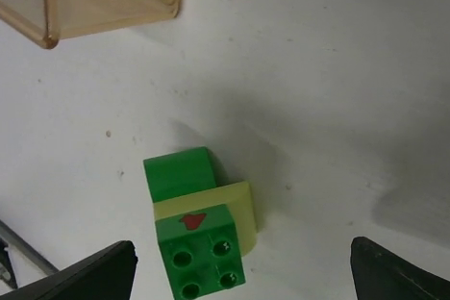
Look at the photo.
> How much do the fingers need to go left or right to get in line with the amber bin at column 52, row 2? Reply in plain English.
The left/right gap between the gripper fingers and the amber bin at column 52, row 2 measures 5.7 cm to the left.
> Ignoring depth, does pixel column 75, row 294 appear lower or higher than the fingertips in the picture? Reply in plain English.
Pixel column 75, row 294 is lower in the picture.
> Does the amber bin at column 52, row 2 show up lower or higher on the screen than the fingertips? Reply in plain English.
The amber bin at column 52, row 2 is higher in the photo.
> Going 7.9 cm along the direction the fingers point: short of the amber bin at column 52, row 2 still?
nope
